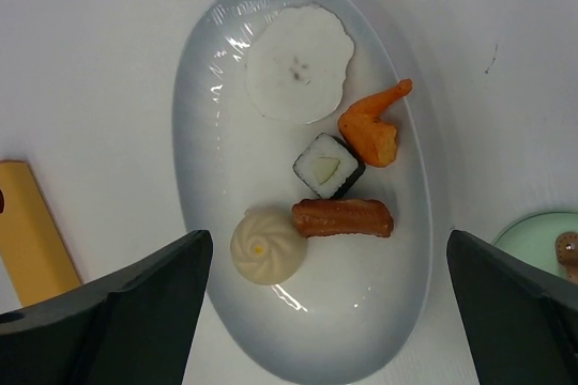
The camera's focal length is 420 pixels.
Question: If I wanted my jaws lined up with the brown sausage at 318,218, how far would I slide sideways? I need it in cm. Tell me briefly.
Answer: Something like 0.9 cm to the left.

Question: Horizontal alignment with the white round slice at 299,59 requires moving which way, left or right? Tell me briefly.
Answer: Left, as far as I can tell.

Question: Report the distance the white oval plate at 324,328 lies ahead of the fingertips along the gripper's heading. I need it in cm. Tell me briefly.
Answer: Around 4.7 cm to go.

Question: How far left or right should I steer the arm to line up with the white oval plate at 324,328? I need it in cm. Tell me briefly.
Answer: It's 0.5 cm to the left.

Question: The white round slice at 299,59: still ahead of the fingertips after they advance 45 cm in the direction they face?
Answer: no

